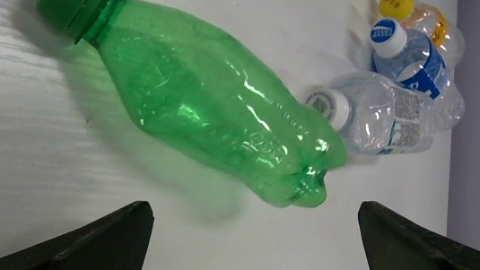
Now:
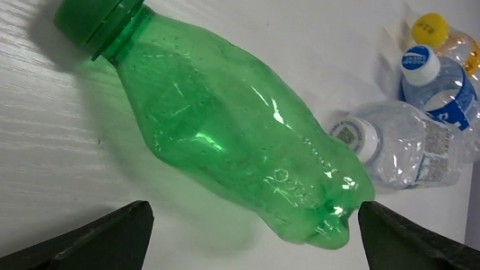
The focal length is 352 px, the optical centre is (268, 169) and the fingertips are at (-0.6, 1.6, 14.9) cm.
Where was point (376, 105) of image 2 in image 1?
[348, 77]
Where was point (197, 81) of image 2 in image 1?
[173, 59]
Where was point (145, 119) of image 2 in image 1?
[129, 96]
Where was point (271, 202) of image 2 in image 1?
[251, 165]
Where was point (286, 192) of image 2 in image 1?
[263, 155]
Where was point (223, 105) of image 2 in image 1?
[199, 78]
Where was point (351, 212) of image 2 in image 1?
[325, 171]
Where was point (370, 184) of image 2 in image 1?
[342, 145]
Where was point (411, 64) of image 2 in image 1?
[379, 37]
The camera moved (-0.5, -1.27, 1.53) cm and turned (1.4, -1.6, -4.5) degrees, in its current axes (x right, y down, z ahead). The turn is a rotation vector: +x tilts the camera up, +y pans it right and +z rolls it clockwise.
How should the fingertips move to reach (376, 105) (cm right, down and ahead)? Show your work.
Same point in image 1: (348, 77)
Lens distortion: small
Corrected for the turn = (348, 77) rotated by (-1.4, 1.6, 4.5) degrees = (365, 92)
Disparity in y = 92 - 105 = -13 px
Pixels from centre = 92 - 169 = -77 px
Depth = (focal length * move down - pixels from centre * move ahead) / disparity = (352 * (-1.27) - (-77) * 1.53) / (-13) = (-447.04 - (-117.81)) / (-13) = -329.23 / (-13) = 25.3 cm
Right of the camera = (x - centre x) * depth / focal length = (376 - 268) * 25.3 / 352 = 7.8 cm
Down from the camera = (y - centre y) * depth / focal length = (105 - 169) * 25.3 / 352 = -4.6 cm
From the fingertips = (right, down, depth) - fingertips = (7.8, -4.6, 25.3) - (-0.6, 1.6, 14.9) = (8.4, -6.2, 10.4) cm
Between the fingers? no
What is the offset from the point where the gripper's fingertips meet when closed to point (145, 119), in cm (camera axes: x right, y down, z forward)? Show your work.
Same point in image 1: (129, 96)
Lens distortion: small
Corrected for the turn = (129, 96) rotated by (-1.4, 1.6, 4.5) degrees = (147, 96)
Disparity in y = 96 - 119 = -23 px
Pixels from centre = 96 - 169 = -73 px
Depth = (focal length * move down - pixels from centre * move ahead) / disparity = (352 * (-1.27) - (-73) * 1.53) / (-23) = (-447.04 - (-111.69)) / (-23) = -335.35 / (-23) = 14.6 cm
Right of the camera = (x - centre x) * depth / focal length = (145 - 268) * 14.6 / 352 = -5.1 cm
Down from the camera = (y - centre y) * depth / focal length = (119 - 169) * 14.6 / 352 = -2.1 cm
From the fingertips = (right, down, depth) - fingertips = (-5.1, -2.1, 14.6) - (-0.6, 1.6, 14.9) = (-4.5, -3.7, -0.3) cm
Between the fingers? no
